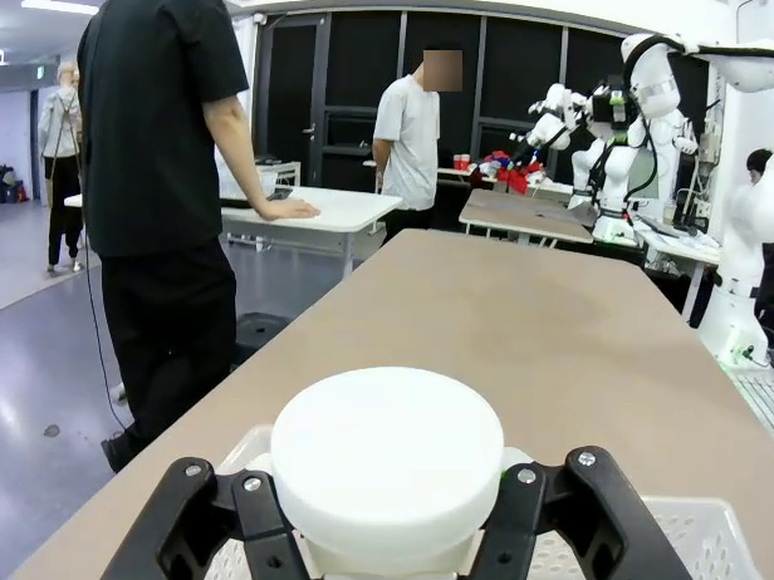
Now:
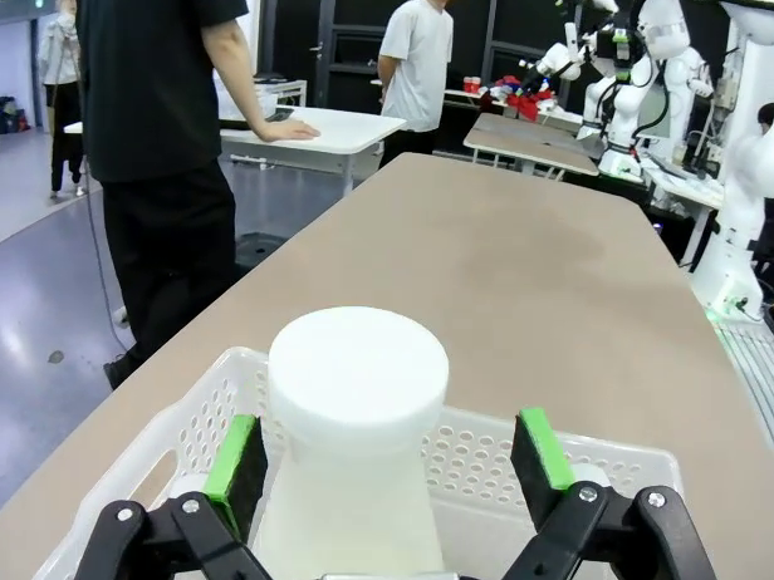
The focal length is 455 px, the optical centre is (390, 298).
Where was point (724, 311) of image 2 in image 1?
[731, 362]
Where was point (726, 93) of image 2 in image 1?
[710, 147]
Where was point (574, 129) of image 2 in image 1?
[565, 199]
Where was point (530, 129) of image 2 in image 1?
[522, 202]
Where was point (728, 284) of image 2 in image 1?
[733, 334]
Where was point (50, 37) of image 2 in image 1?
[51, 108]
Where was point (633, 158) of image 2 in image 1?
[626, 222]
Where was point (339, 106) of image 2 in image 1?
[335, 186]
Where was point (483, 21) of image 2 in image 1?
[470, 98]
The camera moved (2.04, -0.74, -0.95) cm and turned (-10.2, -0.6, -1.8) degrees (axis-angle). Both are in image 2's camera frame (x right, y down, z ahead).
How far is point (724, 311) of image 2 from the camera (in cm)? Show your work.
In image 1: (731, 362)
Lens distortion: too large to triangulate
Depth ≈ 79.6 cm
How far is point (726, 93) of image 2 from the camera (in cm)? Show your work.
In image 1: (710, 147)
Lens distortion: too large to triangulate
Depth ≈ 349.2 cm
